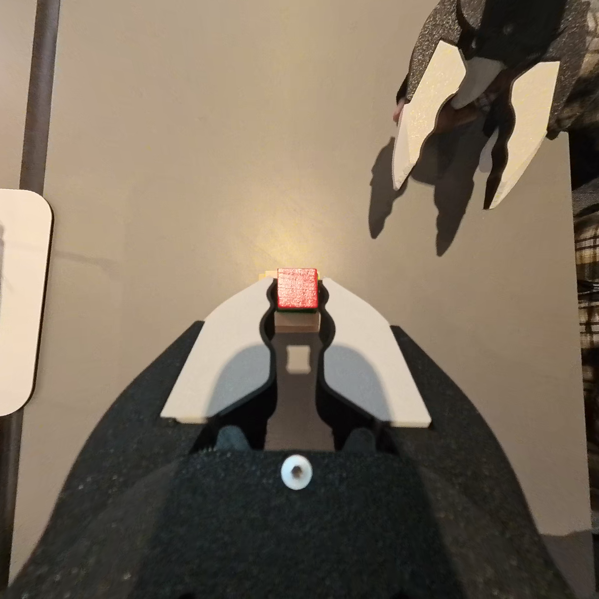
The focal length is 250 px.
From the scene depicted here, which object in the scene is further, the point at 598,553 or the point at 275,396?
the point at 598,553

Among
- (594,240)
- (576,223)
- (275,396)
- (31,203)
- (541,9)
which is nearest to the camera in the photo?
(275,396)

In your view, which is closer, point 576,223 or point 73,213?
point 73,213

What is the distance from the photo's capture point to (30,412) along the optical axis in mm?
250

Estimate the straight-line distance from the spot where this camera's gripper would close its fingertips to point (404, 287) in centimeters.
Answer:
17.1

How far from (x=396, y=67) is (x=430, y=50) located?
0.502 ft

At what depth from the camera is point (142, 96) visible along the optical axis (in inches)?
10.83

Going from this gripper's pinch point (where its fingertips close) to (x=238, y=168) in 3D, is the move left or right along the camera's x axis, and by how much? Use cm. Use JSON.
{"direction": "left", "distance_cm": 6.5}

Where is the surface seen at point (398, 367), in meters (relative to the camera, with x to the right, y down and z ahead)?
(0.031, 0.021, 0.077)

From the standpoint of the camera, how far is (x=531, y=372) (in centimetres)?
26.9

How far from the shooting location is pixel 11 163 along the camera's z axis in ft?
0.870

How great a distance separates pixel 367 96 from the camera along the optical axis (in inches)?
11.18

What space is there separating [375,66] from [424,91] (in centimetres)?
16.3

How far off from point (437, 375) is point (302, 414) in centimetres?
21.0

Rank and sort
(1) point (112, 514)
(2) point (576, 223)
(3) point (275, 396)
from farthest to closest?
(2) point (576, 223) > (3) point (275, 396) > (1) point (112, 514)

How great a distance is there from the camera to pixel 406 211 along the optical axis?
27.7 centimetres

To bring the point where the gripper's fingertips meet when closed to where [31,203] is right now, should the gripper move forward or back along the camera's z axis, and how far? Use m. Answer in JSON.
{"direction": "forward", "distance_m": 0.115}

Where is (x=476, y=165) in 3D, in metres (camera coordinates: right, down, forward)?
(0.199, -0.150, 0.283)

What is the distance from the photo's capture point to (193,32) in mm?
282

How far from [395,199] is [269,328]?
0.805 ft

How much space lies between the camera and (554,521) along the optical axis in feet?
0.851

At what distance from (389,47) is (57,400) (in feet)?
1.713

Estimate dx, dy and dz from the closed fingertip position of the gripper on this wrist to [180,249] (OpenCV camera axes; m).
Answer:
(-0.125, -0.043, 0.122)

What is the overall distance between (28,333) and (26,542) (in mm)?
200

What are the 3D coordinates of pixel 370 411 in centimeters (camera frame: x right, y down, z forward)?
(1.8, 2.9, 6.5)

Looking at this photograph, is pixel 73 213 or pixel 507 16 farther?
pixel 73 213

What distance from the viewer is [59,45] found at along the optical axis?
27.5 centimetres
